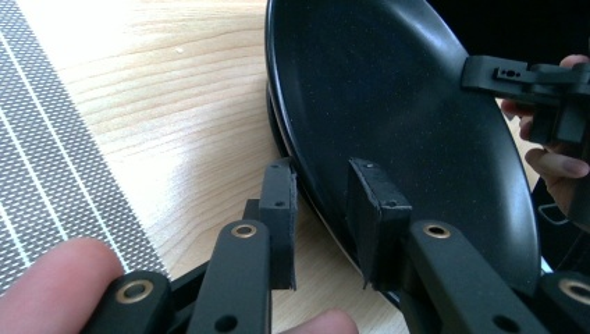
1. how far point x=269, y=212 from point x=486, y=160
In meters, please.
0.200 m
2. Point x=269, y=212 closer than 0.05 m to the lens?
No
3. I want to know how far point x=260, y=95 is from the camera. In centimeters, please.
20.1 cm
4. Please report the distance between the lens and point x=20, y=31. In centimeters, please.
14.4 cm
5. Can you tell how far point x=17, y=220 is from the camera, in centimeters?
11.1 cm
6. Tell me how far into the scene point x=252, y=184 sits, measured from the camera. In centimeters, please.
16.7 cm
